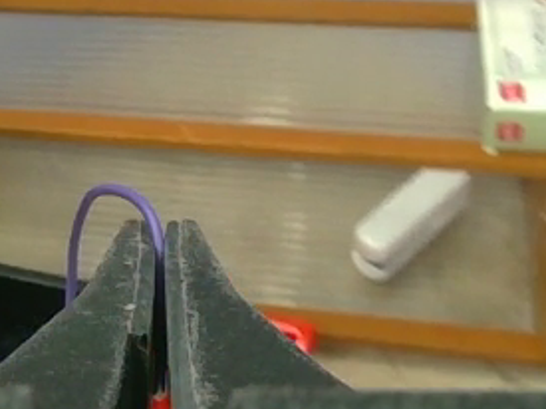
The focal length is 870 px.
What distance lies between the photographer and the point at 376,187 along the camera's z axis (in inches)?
27.37

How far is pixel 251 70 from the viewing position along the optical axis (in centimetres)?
57.3

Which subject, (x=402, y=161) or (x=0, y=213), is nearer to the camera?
(x=402, y=161)

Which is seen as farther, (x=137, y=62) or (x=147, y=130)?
(x=137, y=62)

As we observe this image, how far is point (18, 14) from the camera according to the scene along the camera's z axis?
61.5cm

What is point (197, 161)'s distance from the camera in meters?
0.72

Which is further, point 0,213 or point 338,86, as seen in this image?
point 0,213

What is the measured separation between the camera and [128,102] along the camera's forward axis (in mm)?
560

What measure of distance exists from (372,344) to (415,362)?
1.44 inches

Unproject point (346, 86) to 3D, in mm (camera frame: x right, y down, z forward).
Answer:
(45, -76, 559)

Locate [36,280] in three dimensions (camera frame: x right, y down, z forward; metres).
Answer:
(-0.154, 0.049, 0.549)

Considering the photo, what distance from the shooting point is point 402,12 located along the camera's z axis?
58.6 centimetres

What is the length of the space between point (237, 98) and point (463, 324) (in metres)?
0.22

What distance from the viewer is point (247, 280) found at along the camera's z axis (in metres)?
0.64

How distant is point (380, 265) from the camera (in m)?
0.60

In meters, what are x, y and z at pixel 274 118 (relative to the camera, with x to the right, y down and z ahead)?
(0.000, -0.054, 0.542)

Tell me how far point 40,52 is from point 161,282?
51.8 centimetres

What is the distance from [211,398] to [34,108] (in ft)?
1.68

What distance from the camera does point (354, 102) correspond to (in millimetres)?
549

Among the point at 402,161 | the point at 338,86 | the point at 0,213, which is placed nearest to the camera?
the point at 402,161

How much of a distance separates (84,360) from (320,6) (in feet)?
1.75

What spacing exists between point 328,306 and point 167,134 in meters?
0.19

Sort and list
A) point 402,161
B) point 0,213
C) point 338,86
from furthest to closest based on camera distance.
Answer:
1. point 0,213
2. point 338,86
3. point 402,161
